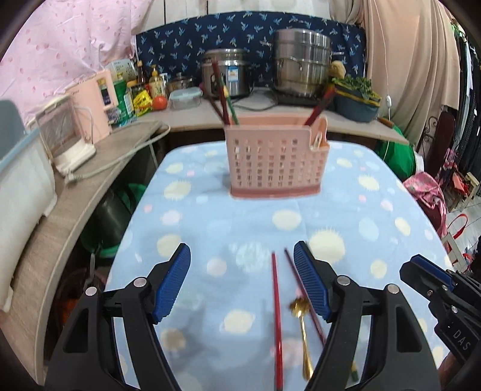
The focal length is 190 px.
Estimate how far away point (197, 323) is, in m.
0.190
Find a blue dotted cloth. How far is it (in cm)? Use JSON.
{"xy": [363, 224], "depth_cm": 28.7}
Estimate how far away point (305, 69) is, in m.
0.600
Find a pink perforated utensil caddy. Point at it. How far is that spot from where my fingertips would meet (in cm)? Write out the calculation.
Where the fingertips would meet: at (240, 243), depth ~ 13.1 cm
Pink perforated utensil caddy: at (274, 160), depth ~ 30.2 cm
Ahead = object depth - fingertip depth = 30.2 - 13.1 = 17.1 cm
Right of the fingertips ~ 5.6 cm
Down from the fingertips ~ -9.2 cm
Total distance = sqrt(ahead**2 + right**2 + down**2) = sqrt(17.1**2 + 5.6**2 + (-9.2)**2) = 20.2 cm
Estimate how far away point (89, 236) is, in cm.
44.5
